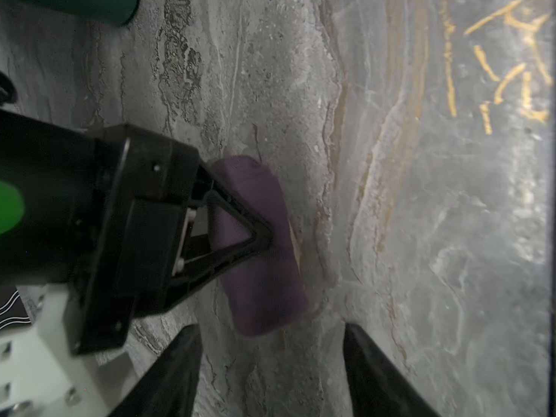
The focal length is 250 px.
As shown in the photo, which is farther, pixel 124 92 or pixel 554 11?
pixel 124 92

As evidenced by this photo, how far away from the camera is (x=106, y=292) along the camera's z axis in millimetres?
76

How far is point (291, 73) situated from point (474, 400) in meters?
0.225

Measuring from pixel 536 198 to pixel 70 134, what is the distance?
0.666 feet

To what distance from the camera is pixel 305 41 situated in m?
0.146

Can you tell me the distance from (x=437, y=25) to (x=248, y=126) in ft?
0.383

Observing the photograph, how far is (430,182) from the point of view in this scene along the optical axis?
0.141 meters

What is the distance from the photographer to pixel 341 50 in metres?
0.140

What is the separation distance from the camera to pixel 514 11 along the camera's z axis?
4.27 inches

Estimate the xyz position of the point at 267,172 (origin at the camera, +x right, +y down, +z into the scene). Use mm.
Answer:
(-7, -23, 171)

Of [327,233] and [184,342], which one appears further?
[327,233]

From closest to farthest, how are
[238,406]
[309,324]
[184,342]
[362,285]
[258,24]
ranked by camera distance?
[184,342]
[258,24]
[362,285]
[309,324]
[238,406]

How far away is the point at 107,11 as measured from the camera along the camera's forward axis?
172 millimetres

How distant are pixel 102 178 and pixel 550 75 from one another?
18.7 cm

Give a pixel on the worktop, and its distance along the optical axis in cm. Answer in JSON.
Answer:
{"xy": [426, 219], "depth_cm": 14.7}

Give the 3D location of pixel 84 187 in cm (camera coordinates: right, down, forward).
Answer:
(-6.7, -0.7, 8.6)

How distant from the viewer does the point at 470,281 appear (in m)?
0.147

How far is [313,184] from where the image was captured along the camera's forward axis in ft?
0.556
